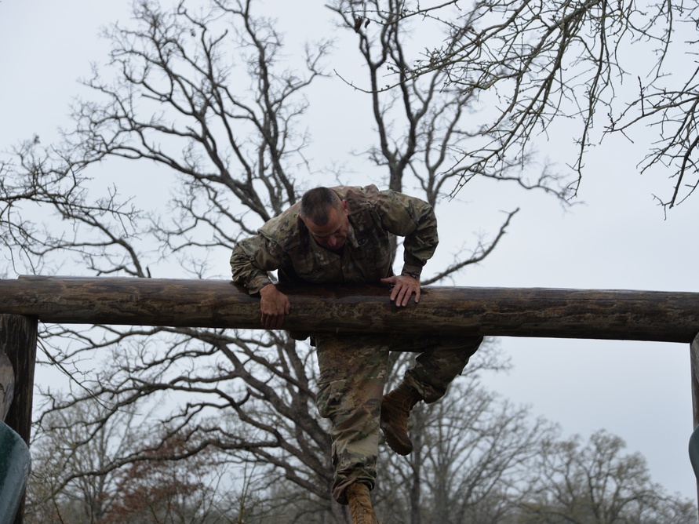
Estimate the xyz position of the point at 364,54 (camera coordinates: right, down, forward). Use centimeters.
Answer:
(27, -374, 1531)

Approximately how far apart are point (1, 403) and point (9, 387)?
0.13 meters

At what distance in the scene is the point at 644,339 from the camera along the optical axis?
15.1ft

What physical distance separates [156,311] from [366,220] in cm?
118

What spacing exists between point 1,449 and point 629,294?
3144 millimetres

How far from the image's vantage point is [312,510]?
15739mm

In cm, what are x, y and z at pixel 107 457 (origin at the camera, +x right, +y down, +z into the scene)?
(-417, 337, 1466)

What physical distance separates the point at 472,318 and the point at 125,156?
13.4 meters

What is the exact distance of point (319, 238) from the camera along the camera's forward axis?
417 centimetres

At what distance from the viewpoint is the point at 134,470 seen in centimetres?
1566

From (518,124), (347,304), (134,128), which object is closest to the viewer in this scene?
(347,304)

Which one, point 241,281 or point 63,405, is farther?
point 63,405

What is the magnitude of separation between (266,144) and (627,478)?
1425cm

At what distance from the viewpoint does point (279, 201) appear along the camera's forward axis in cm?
1734

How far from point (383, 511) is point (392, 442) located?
14.0 meters

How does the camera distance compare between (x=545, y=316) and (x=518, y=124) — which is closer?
(x=545, y=316)

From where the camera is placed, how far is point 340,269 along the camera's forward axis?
4.43 metres

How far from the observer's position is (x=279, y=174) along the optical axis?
17009mm

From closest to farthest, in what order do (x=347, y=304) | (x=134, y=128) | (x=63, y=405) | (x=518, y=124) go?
(x=347, y=304) → (x=518, y=124) → (x=63, y=405) → (x=134, y=128)

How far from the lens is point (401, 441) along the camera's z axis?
15.0ft

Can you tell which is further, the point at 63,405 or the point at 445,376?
the point at 63,405

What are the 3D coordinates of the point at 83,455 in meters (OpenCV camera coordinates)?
(-5.14, 3.74, 16.47)

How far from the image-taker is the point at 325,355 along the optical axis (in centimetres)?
448
